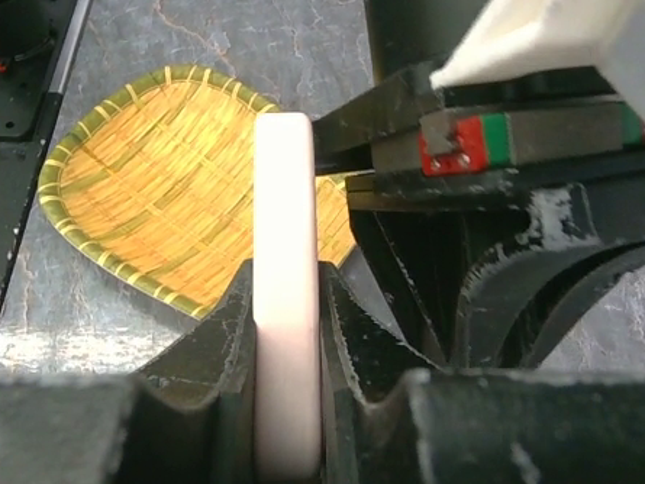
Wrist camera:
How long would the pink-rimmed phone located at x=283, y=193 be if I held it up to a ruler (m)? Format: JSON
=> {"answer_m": 0.07}
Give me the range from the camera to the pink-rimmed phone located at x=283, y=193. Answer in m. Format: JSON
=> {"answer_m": 0.11}
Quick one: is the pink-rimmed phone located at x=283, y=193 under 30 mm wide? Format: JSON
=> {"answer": true}
